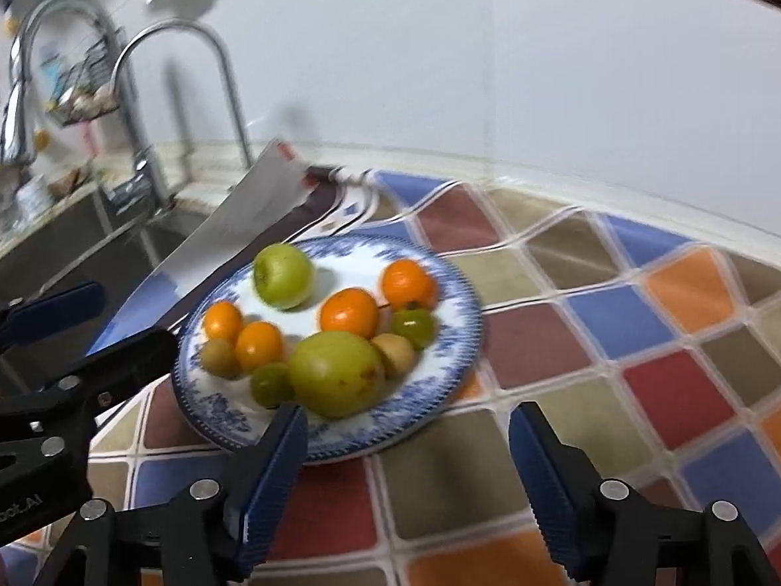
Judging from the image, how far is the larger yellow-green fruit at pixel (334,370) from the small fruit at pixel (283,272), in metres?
0.11
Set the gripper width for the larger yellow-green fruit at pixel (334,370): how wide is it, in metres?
0.05
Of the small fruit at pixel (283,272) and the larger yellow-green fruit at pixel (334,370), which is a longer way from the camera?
small fruit
